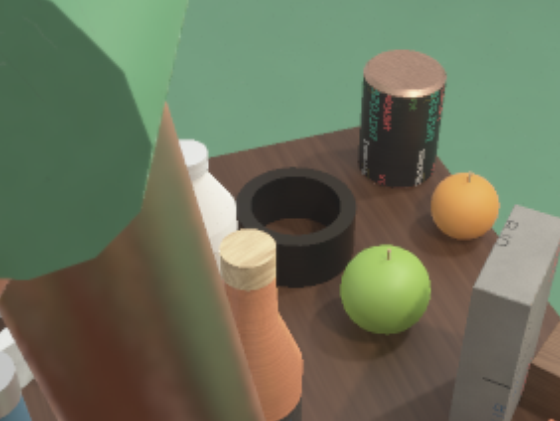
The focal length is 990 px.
| the spot at [509, 118] camera distance | 229.5 cm |
| the spot at [28, 32] distance from lens | 19.9 cm |
| depth reading for the spot at [130, 404] | 29.8 cm |
